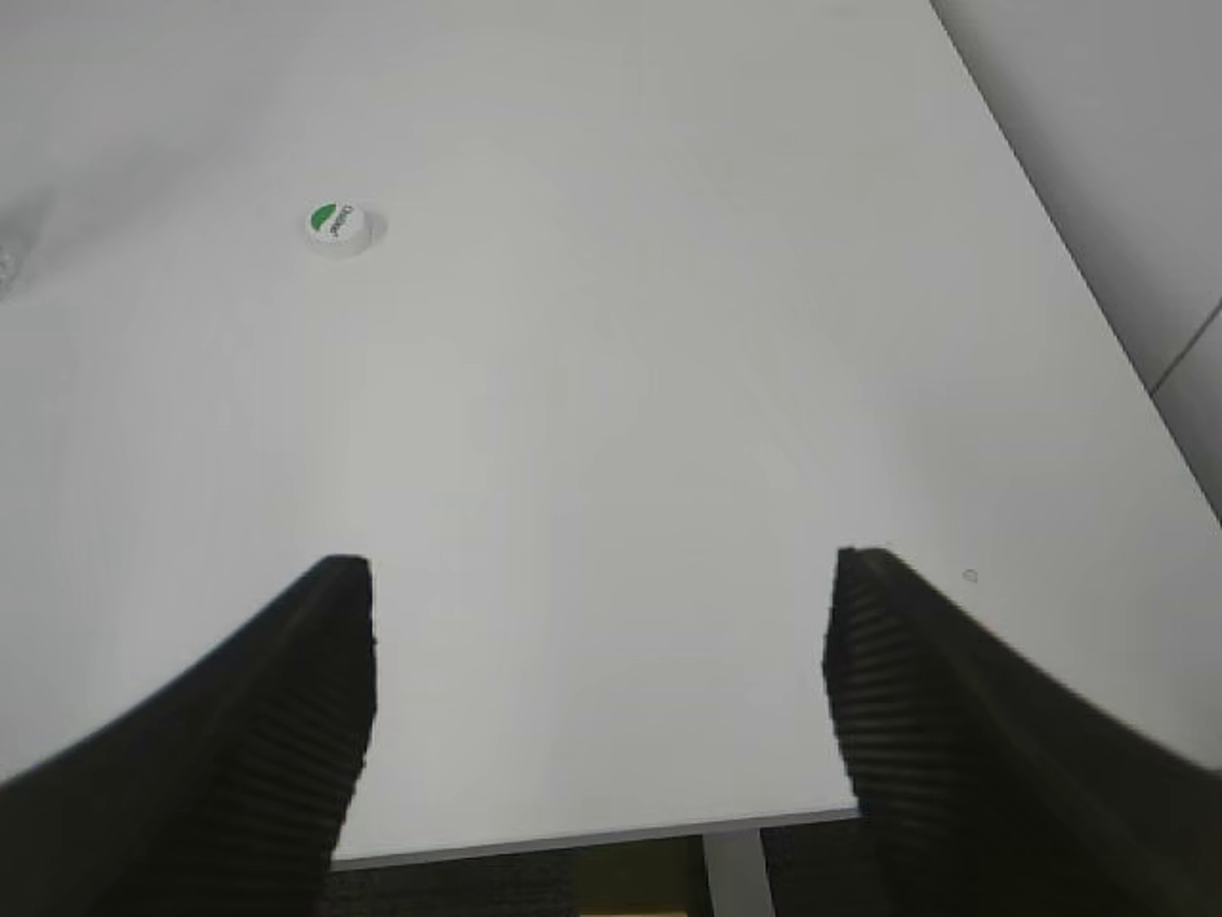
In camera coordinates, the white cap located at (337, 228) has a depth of 43 centimeters.
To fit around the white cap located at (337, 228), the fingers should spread 3 centimeters.
